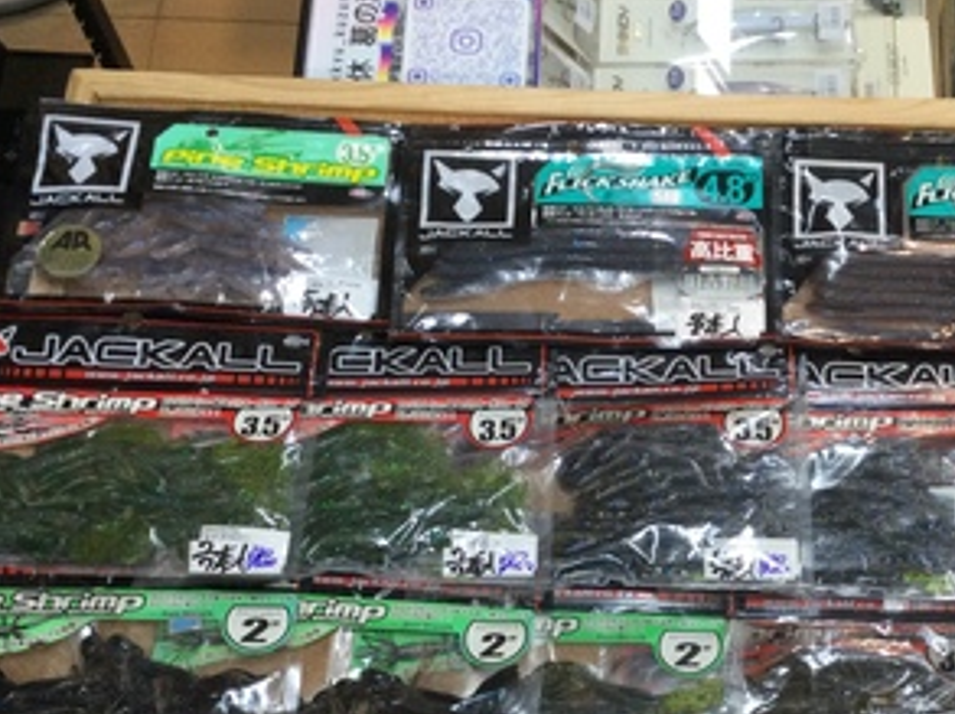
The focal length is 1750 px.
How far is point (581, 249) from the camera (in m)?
0.765
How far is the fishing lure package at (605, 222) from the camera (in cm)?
77.3
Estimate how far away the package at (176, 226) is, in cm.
77.3
